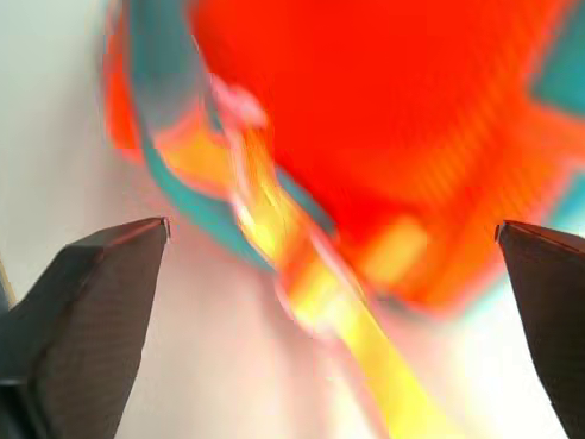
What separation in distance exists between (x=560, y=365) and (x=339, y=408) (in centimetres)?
12.1

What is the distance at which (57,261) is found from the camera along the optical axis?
74mm

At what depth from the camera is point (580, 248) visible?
2.95 inches

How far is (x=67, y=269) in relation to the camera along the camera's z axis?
7.1 cm

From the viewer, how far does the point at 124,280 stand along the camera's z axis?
7.9 cm

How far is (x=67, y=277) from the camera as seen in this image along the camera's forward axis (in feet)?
0.225

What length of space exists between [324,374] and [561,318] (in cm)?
12.8

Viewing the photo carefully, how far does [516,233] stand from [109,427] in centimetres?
8.3

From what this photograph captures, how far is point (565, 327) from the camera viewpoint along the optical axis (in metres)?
0.076

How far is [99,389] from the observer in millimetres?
71

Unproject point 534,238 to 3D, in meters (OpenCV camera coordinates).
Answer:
(0.046, 0.004, 0.087)

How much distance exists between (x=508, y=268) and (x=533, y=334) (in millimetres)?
17

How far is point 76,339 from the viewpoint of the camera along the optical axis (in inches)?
2.52

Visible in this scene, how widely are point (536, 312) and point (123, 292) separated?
0.074 meters

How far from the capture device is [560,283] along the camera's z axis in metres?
0.077

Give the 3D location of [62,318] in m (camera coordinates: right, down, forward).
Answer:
(-0.030, 0.013, 0.062)

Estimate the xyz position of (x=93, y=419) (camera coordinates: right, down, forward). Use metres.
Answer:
(-0.029, 0.029, 0.069)
